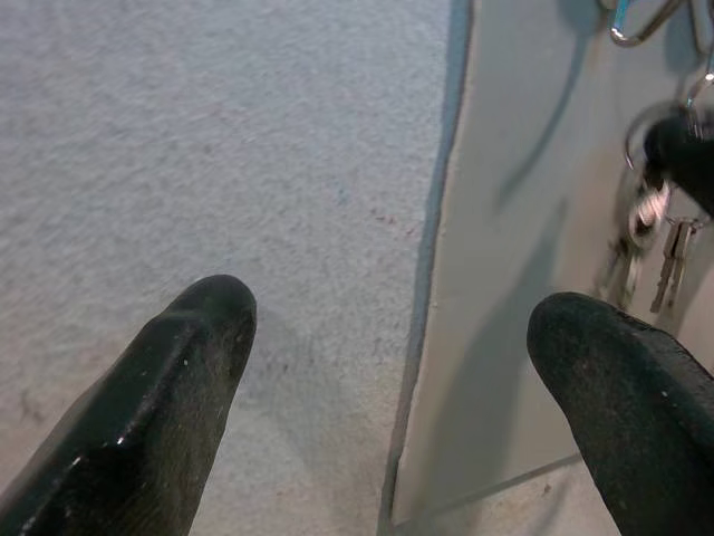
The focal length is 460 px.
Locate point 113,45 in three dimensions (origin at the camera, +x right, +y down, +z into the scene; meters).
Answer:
(-0.053, -0.048, 0.096)

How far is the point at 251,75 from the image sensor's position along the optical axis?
0.11 metres

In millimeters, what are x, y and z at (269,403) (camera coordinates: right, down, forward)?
(-29, 42, 141)

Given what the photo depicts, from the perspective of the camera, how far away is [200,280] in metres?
0.11

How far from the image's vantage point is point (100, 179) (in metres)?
0.10

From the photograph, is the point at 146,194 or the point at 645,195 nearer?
the point at 146,194

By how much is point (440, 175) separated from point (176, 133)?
0.267ft

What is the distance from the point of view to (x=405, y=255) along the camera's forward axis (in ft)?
0.50

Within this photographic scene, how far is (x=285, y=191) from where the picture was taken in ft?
0.41

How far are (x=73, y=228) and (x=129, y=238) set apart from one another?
1.2 cm

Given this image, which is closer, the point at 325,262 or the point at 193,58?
the point at 193,58

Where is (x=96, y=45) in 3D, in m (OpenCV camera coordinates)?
(-0.056, -0.047, 0.095)

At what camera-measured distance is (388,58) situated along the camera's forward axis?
0.13 metres

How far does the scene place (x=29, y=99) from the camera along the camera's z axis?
0.301 ft

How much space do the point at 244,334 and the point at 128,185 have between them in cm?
4.6

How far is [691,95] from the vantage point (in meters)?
0.21

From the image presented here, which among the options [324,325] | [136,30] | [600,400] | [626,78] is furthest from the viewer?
[626,78]

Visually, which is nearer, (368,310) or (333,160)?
(333,160)

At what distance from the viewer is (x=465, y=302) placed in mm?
170

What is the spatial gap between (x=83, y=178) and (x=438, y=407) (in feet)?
0.47

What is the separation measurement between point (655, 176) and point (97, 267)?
0.21 metres

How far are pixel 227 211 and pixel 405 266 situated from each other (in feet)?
0.20

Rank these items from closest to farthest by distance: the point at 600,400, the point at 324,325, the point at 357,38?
the point at 600,400 < the point at 357,38 < the point at 324,325
